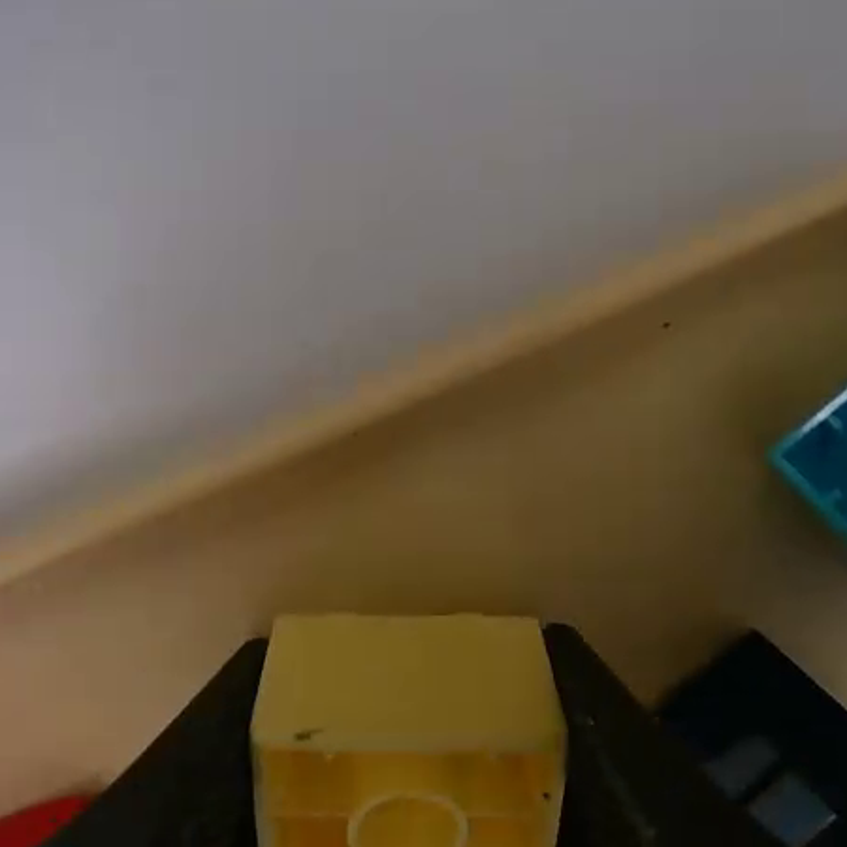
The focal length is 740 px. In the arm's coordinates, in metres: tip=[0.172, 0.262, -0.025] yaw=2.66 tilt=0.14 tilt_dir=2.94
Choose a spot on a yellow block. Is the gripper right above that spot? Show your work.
Yellow block: at (407, 704)
Spot straight below the gripper: (407, 674)
Gap right in the picture ≈ -0.003 m
Gap up in the picture ≈ 0.010 m, after correcting for the viewing angle (in raw pixels, the point is below the landing spot)
Picture right, in the arm's axes = (cos(yaw), sin(yaw)) = (cos(2.66), sin(2.66)) = (-0.886, 0.463)
Picture up, in the arm's axes = (-sin(yaw), cos(yaw)) = (-0.463, -0.886)
Move = gap right × picture right + gap up × picture up = -0.003 × (-0.886, 0.463) + 0.010 × (-0.463, -0.886) = (-0.002, -0.010) m
Target = tip + move = (0.172, 0.262) + (-0.002, -0.010) = (0.170, 0.252) m
Length of the move = √((-0.002)² + (-0.010)²) = 0.010 m
Lined up (within 0.02 m)? 0.010 < 0.02, so yes
